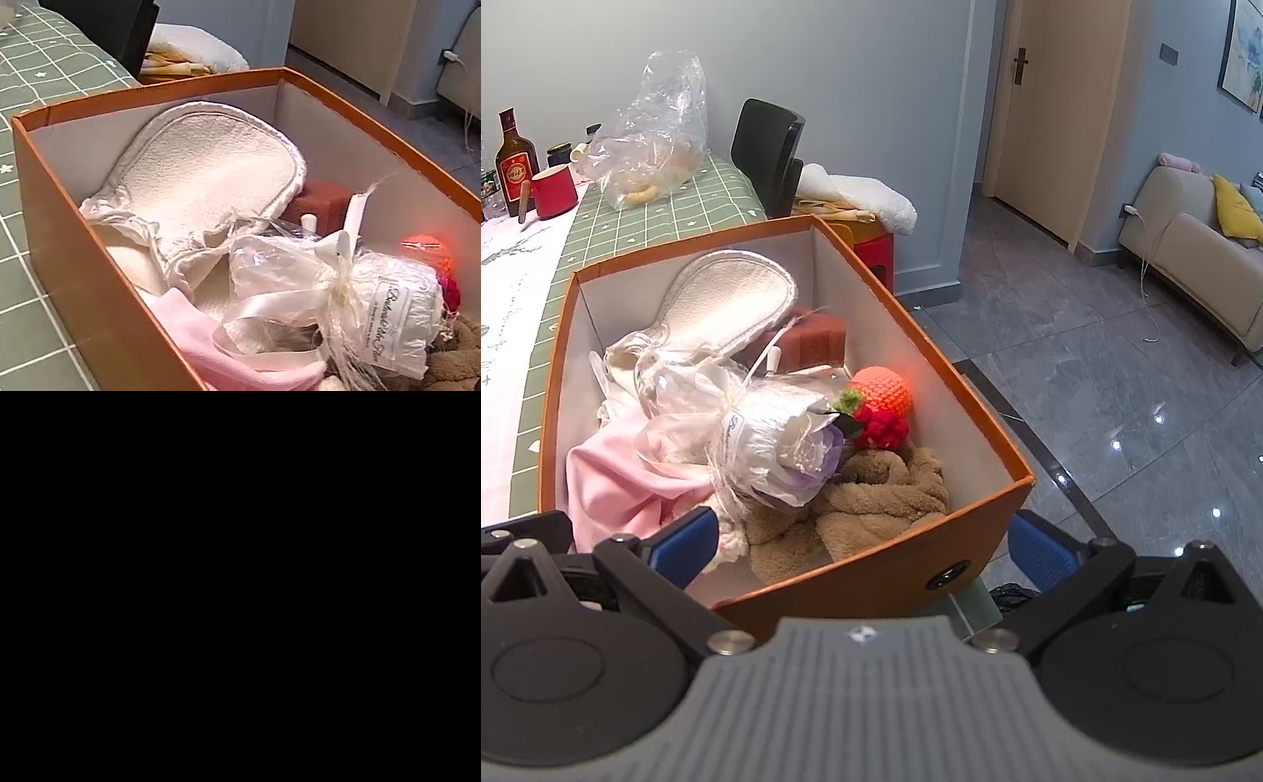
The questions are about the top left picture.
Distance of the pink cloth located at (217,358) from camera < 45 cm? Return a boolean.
True

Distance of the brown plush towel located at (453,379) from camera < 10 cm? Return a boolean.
False

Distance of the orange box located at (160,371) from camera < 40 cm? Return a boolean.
True

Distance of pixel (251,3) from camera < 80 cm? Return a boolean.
False

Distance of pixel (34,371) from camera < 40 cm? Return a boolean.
True

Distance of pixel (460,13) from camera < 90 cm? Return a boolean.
False

